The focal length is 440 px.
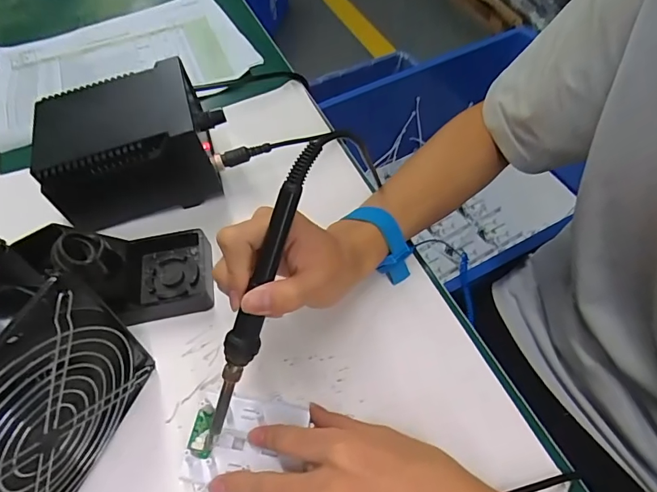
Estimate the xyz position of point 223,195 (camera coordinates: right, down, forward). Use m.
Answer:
(-0.105, -0.050, 0.445)

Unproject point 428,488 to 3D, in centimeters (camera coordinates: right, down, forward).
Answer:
(5.4, 13.2, 24.1)

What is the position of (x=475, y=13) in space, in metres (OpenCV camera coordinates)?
(0.519, -0.821, 1.566)

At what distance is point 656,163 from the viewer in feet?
1.023

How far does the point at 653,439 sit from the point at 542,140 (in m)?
0.303

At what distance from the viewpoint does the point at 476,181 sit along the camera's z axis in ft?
1.398

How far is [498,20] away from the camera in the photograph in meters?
1.593

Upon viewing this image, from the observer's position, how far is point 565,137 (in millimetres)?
363

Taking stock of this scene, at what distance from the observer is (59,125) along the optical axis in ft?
1.287

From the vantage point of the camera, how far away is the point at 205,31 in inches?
23.63

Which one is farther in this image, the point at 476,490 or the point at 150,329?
the point at 150,329

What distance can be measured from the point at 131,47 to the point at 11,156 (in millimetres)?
213

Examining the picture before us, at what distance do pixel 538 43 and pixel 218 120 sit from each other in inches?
11.75

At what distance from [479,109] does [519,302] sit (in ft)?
0.795

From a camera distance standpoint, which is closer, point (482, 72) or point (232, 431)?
point (232, 431)

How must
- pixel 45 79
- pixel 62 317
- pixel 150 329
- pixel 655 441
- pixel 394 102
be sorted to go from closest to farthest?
pixel 62 317, pixel 150 329, pixel 655 441, pixel 45 79, pixel 394 102

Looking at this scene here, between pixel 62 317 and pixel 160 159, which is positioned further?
pixel 160 159

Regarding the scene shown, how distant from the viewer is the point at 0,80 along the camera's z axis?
21.65 inches

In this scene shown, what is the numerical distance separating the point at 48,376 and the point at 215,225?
0.237 metres

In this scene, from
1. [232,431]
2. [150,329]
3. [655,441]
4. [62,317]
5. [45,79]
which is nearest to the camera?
[62,317]

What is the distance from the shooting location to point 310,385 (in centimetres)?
34.3

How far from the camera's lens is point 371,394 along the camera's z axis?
337 mm

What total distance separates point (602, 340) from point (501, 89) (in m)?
0.256
